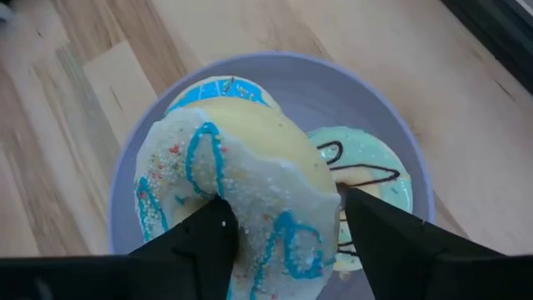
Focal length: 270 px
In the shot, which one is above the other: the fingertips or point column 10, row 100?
In the shot, point column 10, row 100 is above the fingertips.
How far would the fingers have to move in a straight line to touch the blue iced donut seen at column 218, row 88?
My estimate: 6.8 cm.
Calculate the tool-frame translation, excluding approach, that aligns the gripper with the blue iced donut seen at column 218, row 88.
It's 3.4 cm to the left and 3.8 cm up.
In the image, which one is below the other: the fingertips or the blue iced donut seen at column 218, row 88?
The fingertips appear below the blue iced donut seen at column 218, row 88 in the image.
